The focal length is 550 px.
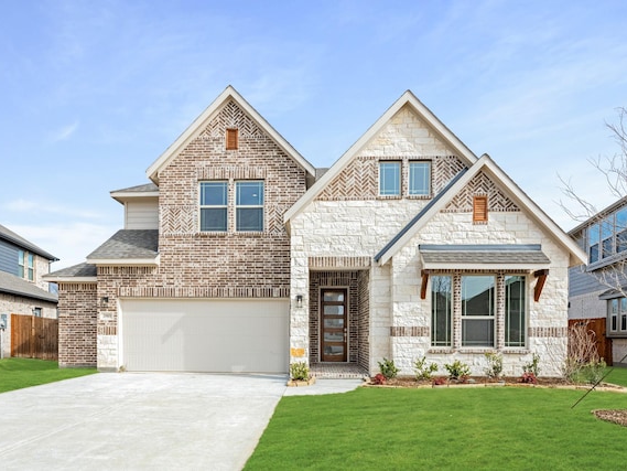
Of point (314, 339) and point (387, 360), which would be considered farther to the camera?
point (314, 339)

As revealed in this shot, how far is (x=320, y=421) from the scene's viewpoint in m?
8.98

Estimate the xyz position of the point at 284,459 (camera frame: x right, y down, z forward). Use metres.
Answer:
(-0.35, 2.72, 6.72)

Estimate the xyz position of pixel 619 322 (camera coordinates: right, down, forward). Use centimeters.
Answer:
(1266, 359, 2259)

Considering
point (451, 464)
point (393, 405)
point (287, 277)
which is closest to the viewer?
point (451, 464)

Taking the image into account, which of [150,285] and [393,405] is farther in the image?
[150,285]

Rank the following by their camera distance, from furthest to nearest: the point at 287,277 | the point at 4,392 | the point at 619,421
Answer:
the point at 287,277, the point at 4,392, the point at 619,421

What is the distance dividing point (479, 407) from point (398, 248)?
16.8 feet

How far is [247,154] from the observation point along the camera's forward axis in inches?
693

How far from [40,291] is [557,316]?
87.4 feet

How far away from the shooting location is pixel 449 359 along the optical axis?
14.1 meters

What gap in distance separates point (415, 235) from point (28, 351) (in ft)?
60.5

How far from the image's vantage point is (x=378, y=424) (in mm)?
8720

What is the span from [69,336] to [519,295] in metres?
14.0

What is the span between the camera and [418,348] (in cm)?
1419

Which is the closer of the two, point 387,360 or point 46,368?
point 387,360

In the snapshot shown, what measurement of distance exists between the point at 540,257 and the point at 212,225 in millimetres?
9770

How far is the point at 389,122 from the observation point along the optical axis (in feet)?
52.9

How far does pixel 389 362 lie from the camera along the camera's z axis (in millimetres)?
14183

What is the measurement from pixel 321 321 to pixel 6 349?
48.7ft

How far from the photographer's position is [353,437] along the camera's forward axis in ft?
25.6

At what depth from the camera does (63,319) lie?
1820 cm

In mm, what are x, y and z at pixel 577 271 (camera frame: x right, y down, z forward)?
(13564, 1862, 28081)
